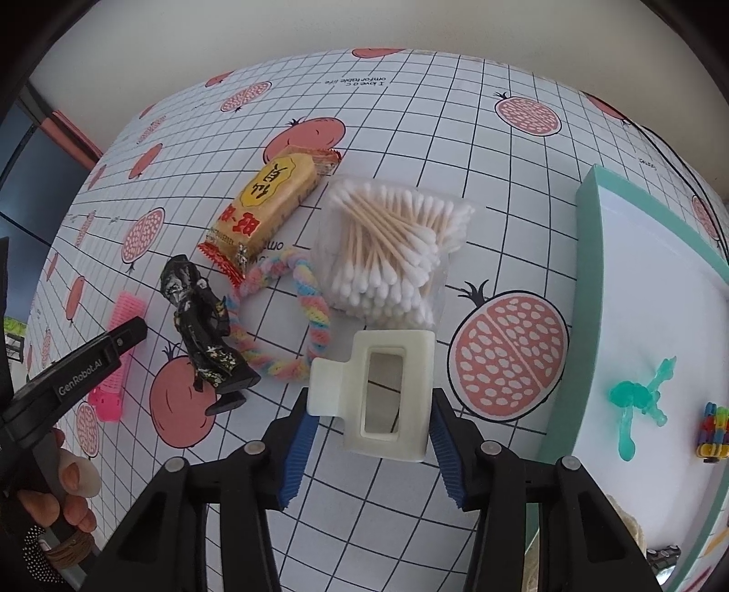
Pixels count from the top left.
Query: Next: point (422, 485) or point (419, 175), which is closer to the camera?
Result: Point (422, 485)
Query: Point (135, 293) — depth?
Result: Roughly 20.9 centimetres
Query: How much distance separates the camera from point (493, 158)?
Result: Roughly 16.7 centimetres
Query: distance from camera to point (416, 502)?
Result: Roughly 12.6 centimetres
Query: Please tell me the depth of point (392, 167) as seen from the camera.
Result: Roughly 17.9 centimetres
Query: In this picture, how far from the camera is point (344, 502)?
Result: Roughly 13.3 centimetres
